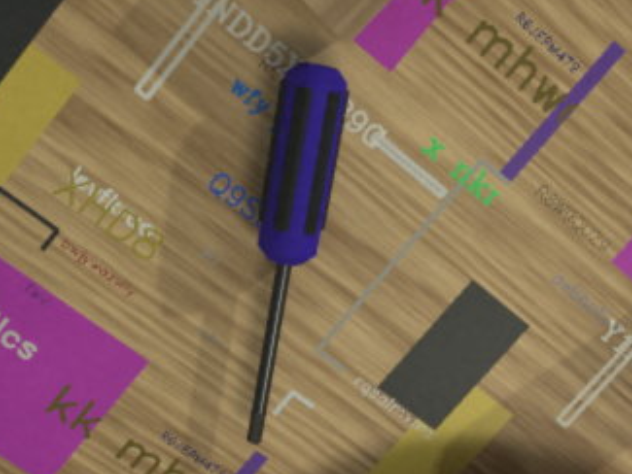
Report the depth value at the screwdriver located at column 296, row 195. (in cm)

Around 28.3 cm

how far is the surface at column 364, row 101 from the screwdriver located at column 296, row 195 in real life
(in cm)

Around 3.4 cm

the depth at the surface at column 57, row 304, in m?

Around 0.306 m

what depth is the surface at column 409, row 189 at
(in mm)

Around 301 mm

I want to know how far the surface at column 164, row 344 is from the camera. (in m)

Around 0.311 m

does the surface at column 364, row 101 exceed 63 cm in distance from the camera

No

